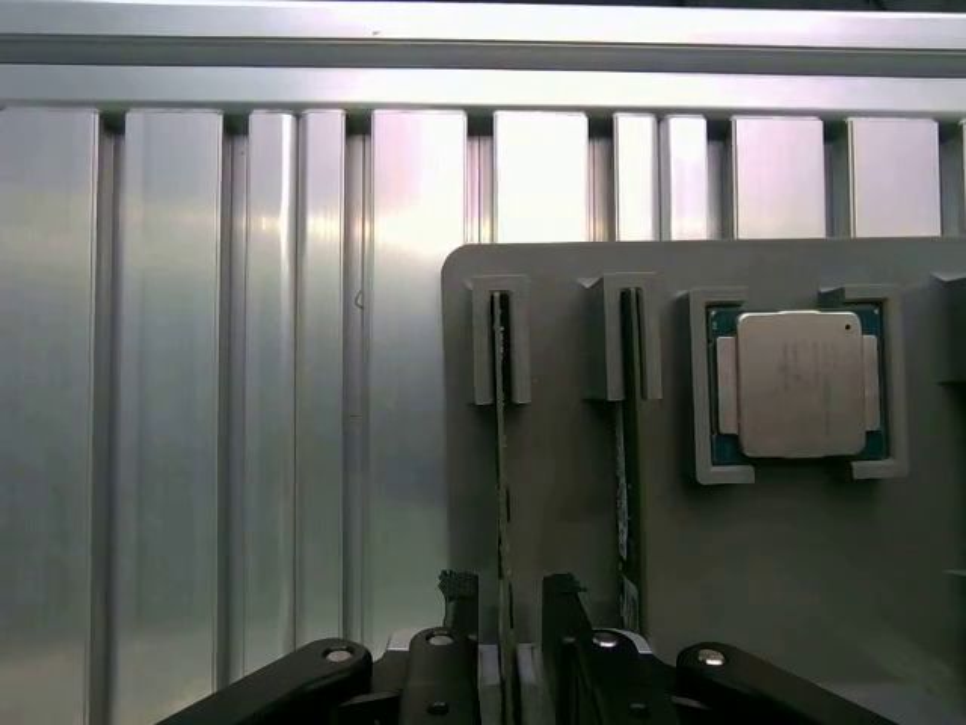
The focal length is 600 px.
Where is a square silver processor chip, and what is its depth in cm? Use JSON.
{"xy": [800, 358], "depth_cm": 17.3}
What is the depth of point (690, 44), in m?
0.20
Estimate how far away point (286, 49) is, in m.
0.19
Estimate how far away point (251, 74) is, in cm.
19.2
